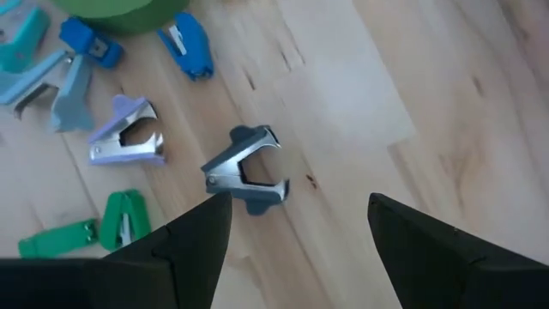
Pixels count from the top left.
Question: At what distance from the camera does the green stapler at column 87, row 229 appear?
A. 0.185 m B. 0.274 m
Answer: A

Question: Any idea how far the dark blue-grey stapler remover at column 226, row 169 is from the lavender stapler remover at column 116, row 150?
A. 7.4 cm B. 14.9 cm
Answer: A

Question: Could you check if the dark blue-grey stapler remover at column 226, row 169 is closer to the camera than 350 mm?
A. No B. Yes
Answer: B

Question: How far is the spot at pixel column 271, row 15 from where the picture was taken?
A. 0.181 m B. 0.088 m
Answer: A

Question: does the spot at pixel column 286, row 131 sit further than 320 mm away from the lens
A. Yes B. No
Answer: B

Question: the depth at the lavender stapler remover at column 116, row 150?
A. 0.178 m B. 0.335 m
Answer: A

